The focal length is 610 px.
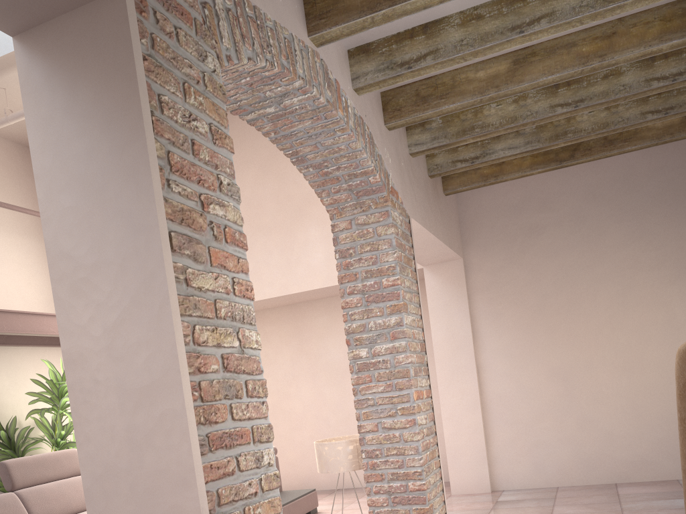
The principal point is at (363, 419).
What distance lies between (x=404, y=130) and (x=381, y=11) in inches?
63.0

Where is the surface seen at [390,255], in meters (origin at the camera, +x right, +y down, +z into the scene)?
(0.16, -0.98, 3.63)

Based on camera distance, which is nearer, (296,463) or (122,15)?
(122,15)

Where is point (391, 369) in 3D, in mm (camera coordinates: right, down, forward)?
(170, -305, 3699)

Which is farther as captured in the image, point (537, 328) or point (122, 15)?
point (537, 328)

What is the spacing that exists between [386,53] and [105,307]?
7.39ft

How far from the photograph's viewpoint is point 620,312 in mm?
5354

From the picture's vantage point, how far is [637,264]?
5.27m

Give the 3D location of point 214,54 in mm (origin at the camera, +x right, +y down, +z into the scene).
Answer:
(-469, -1151, 1915)

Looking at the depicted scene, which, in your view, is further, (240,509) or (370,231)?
(370,231)

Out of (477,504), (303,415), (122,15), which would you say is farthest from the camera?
(303,415)

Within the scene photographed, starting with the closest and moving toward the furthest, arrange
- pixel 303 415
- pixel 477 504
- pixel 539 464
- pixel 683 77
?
pixel 683 77 < pixel 477 504 < pixel 539 464 < pixel 303 415

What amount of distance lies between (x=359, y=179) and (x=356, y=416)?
1391 mm

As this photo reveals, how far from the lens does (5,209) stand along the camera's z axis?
6.34m

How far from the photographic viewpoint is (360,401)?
3.78 m

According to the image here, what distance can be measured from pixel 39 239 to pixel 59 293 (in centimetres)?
596

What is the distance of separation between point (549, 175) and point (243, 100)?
3663 millimetres

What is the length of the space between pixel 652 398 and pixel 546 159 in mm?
2228

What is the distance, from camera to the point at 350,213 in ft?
12.1

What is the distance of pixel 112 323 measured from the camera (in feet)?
5.35

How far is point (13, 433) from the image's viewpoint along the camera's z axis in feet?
18.6

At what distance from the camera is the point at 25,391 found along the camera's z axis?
6.24 metres

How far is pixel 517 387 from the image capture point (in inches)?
225
